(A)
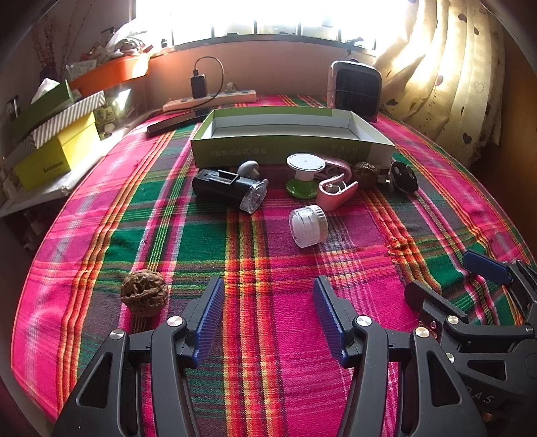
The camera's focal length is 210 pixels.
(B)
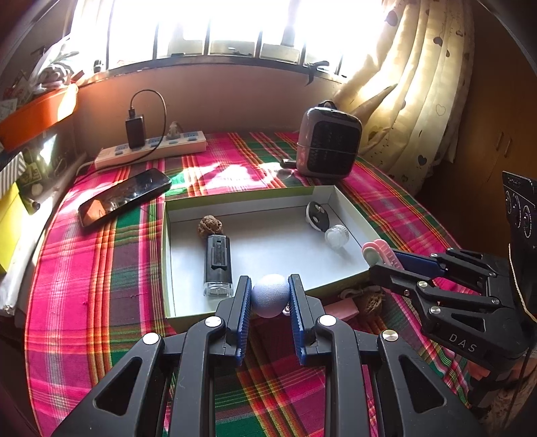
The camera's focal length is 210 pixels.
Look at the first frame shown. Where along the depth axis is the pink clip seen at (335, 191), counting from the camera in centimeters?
17.8 cm
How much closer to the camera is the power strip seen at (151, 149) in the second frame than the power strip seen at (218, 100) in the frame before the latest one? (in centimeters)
10.3 cm
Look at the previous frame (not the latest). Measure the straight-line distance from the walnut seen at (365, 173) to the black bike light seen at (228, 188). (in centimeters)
13.4 cm
